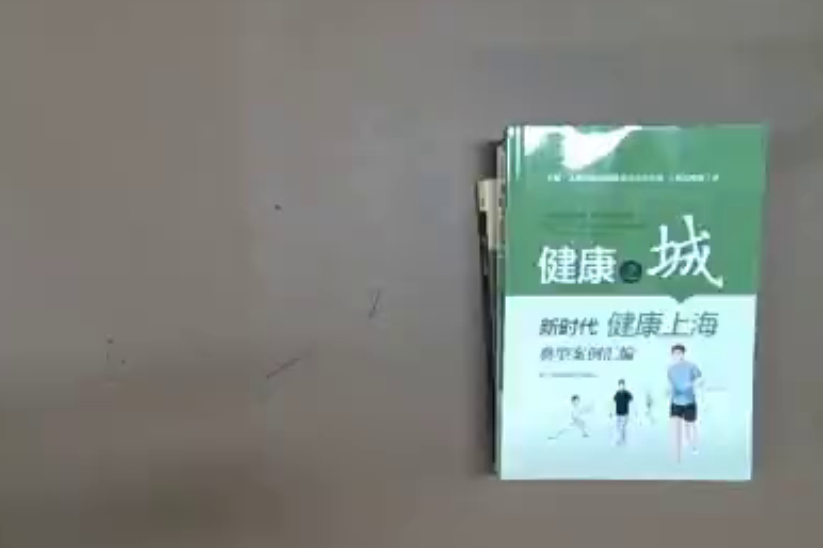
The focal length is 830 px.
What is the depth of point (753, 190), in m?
0.546
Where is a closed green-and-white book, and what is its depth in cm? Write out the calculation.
Pixel: (627, 301)
Endpoints: (623, 126), (623, 478)
Apparent size = 478 - 126 = 352 px
Actual size ≈ 24.0 cm
Depth = focal length * actual size / apparent size = 830 * 24.0 / 352 = 56.6 cm
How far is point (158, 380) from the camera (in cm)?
60.4
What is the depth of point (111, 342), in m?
0.602
